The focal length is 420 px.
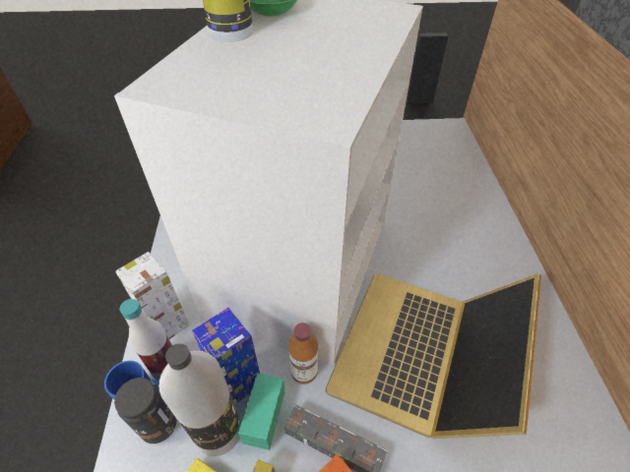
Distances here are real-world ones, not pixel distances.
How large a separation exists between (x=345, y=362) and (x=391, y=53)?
580mm

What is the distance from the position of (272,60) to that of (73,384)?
166.9cm

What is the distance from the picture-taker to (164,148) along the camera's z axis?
571mm

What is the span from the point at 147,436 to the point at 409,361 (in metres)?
0.51

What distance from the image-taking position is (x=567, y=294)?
37.26 inches

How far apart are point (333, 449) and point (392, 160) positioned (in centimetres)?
61.5

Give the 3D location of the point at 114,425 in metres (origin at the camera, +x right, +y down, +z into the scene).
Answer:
(-0.375, 0.354, 0.789)

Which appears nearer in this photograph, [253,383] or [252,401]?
[252,401]

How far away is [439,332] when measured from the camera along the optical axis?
904mm

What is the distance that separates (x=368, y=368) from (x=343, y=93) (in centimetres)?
55.2

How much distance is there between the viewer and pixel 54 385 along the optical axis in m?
1.70

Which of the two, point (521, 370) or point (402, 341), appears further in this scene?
point (402, 341)

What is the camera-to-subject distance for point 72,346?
1.81 metres

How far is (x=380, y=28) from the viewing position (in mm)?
671

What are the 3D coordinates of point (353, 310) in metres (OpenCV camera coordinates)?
(0.088, 0.168, 0.955)

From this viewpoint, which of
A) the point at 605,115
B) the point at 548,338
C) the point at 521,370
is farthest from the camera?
the point at 548,338

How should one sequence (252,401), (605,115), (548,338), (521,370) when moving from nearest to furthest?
1. (521,370)
2. (252,401)
3. (605,115)
4. (548,338)

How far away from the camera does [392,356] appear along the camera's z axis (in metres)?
0.87

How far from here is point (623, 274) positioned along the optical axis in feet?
2.56

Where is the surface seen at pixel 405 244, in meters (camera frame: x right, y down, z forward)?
(0.232, 0.022, 1.086)

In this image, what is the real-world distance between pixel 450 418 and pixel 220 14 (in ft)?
2.50

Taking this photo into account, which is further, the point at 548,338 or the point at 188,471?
the point at 548,338

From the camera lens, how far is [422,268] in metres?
1.03
